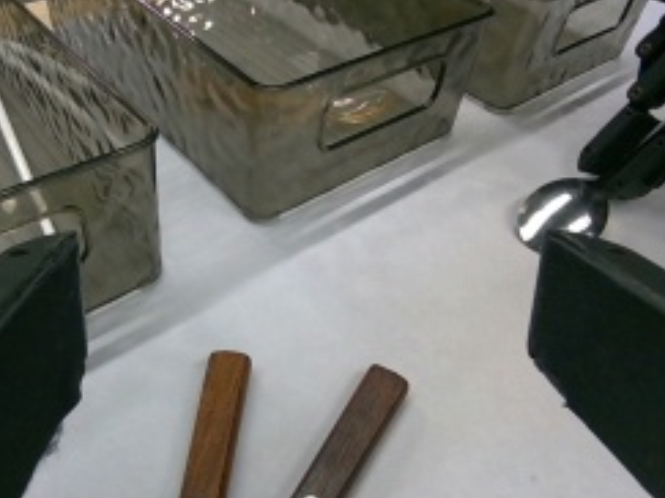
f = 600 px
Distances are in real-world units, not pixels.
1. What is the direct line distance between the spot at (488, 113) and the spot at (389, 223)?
Roughly 13.2 cm in a straight line.
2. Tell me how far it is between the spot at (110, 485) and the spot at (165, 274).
~9.4 cm
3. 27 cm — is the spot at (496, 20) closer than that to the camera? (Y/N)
N.
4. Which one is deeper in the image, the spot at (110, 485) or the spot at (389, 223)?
The spot at (389, 223).
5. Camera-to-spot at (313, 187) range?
I'd say 30.0 cm.
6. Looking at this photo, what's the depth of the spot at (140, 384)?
Around 22.2 cm.
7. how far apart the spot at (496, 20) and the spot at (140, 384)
About 28.7 cm.
